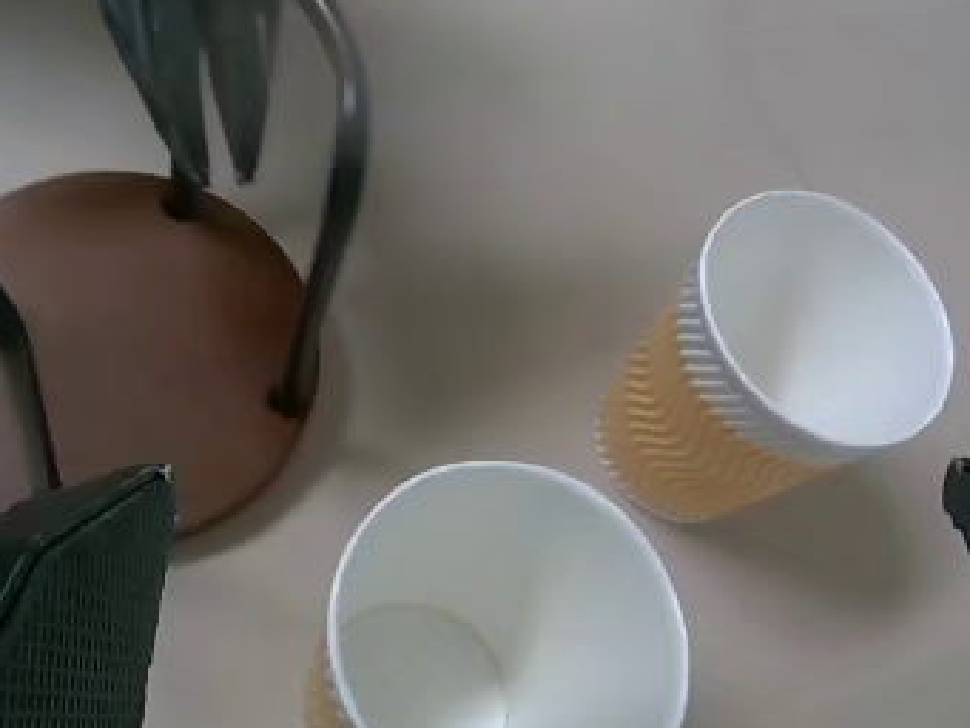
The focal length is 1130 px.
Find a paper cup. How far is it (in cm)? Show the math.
Location: (797, 359)
Edges: (601, 412), (927, 278)
Size in the image = sqrt((927 - 601)^2 + (412 - 278)^2) = 352 px
Actual size ≈ 9.9 cm
Depth = focal length * actual size / size in the image = 1130 * 9.9 / 352 = 31.8 cm
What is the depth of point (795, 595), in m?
0.340
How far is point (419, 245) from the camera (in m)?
0.346
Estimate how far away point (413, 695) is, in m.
0.290
